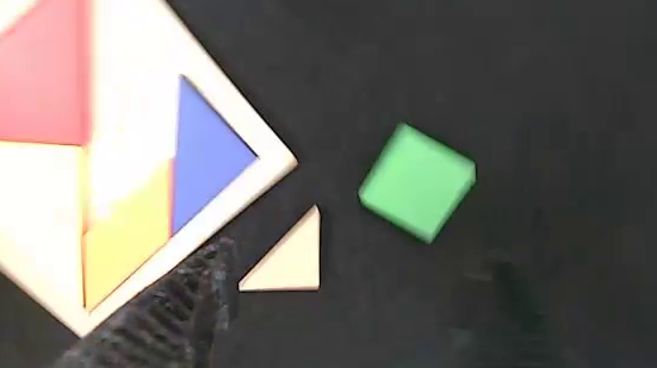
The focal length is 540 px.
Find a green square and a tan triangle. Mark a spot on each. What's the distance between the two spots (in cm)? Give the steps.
Green square: at (419, 181), depth ~ 22.8 cm
Tan triangle: at (289, 266), depth ~ 24.2 cm
Offset in the image plane ~ 6.6 cm
Depth offset = 24.2 - 22.8 = 1.4 cm
Distance = sqrt(offset in the image plane**2 + depth offset**2) = sqrt(6.6**2 + 1.4**2) = 6.7 cm
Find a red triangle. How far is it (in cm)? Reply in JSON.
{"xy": [22, 92], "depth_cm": 21.0}
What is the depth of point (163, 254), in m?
0.232
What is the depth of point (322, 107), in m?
0.227
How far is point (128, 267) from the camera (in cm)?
23.3
